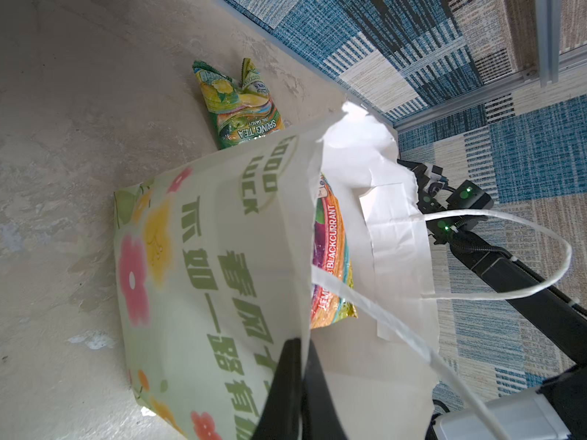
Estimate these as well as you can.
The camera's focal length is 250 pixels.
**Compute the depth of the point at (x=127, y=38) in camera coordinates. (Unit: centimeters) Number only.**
29.8

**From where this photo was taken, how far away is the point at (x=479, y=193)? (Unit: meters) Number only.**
0.497

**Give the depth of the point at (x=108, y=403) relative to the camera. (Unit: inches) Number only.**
10.1

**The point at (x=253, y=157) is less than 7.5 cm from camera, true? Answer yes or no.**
No

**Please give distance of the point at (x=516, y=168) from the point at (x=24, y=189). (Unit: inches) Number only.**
37.1

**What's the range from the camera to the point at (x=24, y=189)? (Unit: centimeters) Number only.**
23.0

